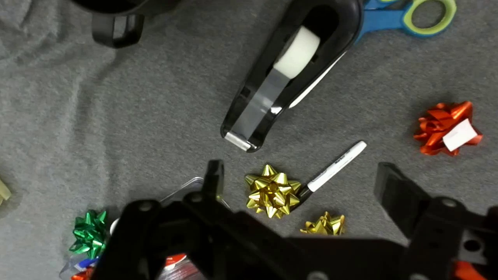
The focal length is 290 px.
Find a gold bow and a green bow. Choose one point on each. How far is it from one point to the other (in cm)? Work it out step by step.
Gold bow: at (274, 189), depth: about 34.8 cm
Green bow: at (88, 231), depth: about 37.3 cm
Gap in the image plane: about 24.6 cm
Depth gap = 37.3 - 34.8 = 2.5 cm
Distance = sqrt(gap in the image plane^2 + depth gap^2) = sqrt(24.6^2 + 2.5^2) = 24.7 cm
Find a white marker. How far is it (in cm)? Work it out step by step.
Location: (351, 154)
Edge pixels: (299, 198), (364, 142)
Span in pixels = sqrt((364 - 299)^2 + (198 - 142)^2) = 86 px
Actual span: about 10.5 cm
Depth = focal length * actual span / span in pixels = 290 * 10.5 / 86 = 35.4 cm
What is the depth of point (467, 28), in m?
0.285
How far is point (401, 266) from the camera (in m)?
0.074
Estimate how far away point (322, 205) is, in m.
0.379
